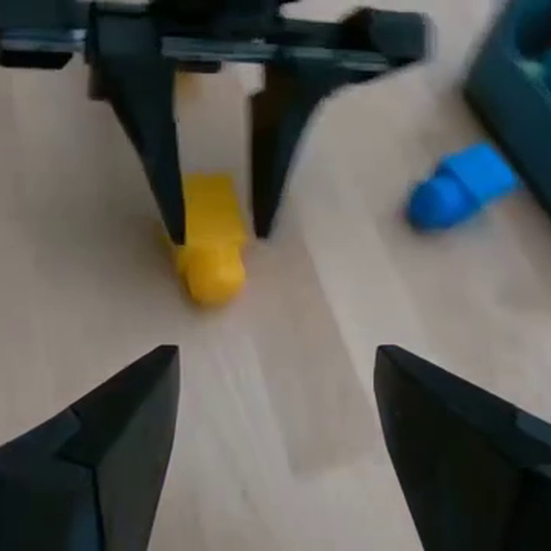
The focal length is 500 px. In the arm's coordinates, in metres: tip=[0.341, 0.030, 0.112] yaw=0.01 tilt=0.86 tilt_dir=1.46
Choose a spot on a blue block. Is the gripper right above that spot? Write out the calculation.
Blue block: at (473, 178)
Spot straight below the gripper: (215, 452)
Error right in the picture ≈ 0.142 m
Error up in the picture ≈ 0.148 m
Picture right, in the arm's axes = (cos(yaw), sin(yaw)) = (cos(0.01), sin(0.01)) = (1.000, 0.010)
Picture up, in the arm's axes = (-sin(yaw), cos(yaw)) = (-0.010, 1.000)
Move = error right · picture right + error up · picture up = 0.142 · (1.000, 0.010) + 0.148 · (-0.010, 1.000) = (0.141, 0.149) m
Target = tip + move = (0.341, 0.030) + (0.141, 0.149) = (0.482, 0.179) m
Length of the move = √(0.141² + 0.149²) = 0.205 m
Lined up (within 0.02 m)? 0.205 ≥ 0.02, so no
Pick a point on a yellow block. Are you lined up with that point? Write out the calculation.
Yellow block: at (207, 257)
Spot straight below the gripper: (215, 452)
Error right in the picture ≈ -0.007 m
Error up in the picture ≈ 0.081 m
Picture right, in the arm's axes = (cos(yaw), sin(yaw)) = (cos(0.01), sin(0.01)) = (1.000, 0.010)
Picture up, in the arm's axes = (-sin(yaw), cos(yaw)) = (-0.010, 1.000)
Move = error right · picture right + error up · picture up = -0.007 · (1.000, 0.010) + 0.081 · (-0.010, 1.000) = (-0.008, 0.081) m
Target = tip + move = (0.341, 0.030) + (-0.008, 0.081) = (0.333, 0.111) m
Length of the move = √((-0.008)² + 0.081²) = 0.081 m
Lined up (within 0.02 m)? 0.081 ≥ 0.02, so no
